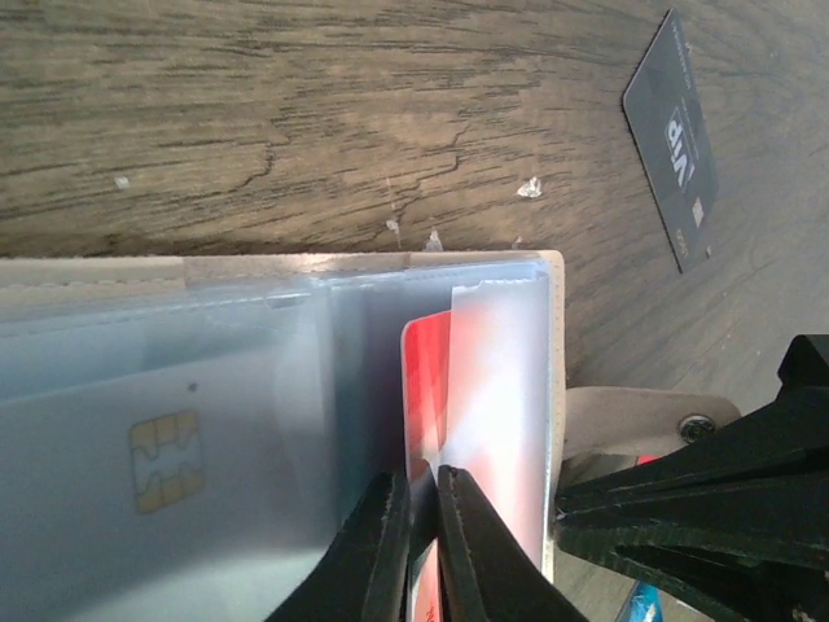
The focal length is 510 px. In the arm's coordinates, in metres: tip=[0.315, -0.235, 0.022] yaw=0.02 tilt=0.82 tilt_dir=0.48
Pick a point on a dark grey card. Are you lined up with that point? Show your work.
Dark grey card: pixel (661, 100)
Where the gripper would land if it went straight down: (422, 500)
Offset right in the image ≈ 0.128 m
Offset up in the image ≈ 0.100 m
Image right, in the arm's axes = (cos(yaw), sin(yaw)) = (cos(0.02), sin(0.02)) = (1.000, 0.020)
Image up, in the arm's axes = (-sin(yaw), cos(yaw)) = (-0.020, 1.000)
Move = offset right * image right + offset up * image up = 0.128 * (1.000, 0.020) + 0.100 * (-0.020, 1.000) = (0.126, 0.103) m
Goal = tip + move = (0.315, -0.235) + (0.126, 0.103) = (0.441, -0.132) m
Distance to move = sqrt(0.126^2 + 0.103^2) = 0.163 m
Lined up (within 0.02 m)? 0.163 >= 0.02, so no
